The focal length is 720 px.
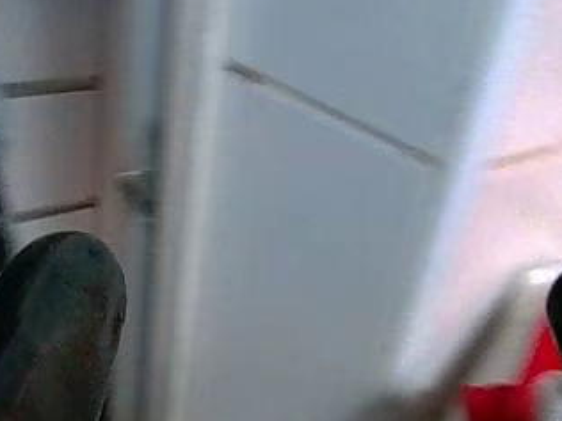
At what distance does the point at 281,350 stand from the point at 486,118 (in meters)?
0.142

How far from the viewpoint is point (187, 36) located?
0.987ft

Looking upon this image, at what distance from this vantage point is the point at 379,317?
271 millimetres

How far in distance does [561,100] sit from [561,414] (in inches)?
4.69

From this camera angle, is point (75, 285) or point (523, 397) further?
point (523, 397)

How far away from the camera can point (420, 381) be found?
0.918 ft

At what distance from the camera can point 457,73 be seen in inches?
8.90

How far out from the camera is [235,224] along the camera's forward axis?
31.8cm

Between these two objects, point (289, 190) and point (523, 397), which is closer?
point (523, 397)

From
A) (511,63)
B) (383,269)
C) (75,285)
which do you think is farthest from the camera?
(383,269)

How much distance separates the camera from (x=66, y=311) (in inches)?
3.08

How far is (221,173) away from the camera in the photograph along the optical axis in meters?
0.317

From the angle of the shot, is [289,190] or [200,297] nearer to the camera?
[289,190]

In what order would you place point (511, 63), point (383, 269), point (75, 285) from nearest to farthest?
point (75, 285) → point (511, 63) → point (383, 269)

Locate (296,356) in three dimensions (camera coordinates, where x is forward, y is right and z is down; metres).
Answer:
(0.308, 0.006, 0.063)

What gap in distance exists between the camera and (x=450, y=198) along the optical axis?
0.239 m

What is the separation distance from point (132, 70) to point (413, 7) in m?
0.145

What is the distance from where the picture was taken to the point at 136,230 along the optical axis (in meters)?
0.354

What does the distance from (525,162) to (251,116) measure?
0.359 ft

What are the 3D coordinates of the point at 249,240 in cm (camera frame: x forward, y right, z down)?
(31.3, -1.4, 1.3)

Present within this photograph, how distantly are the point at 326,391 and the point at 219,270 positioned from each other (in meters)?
0.076

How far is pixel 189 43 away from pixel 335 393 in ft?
0.519

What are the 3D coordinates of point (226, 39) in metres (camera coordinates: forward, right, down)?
(0.297, -0.022, -0.069)
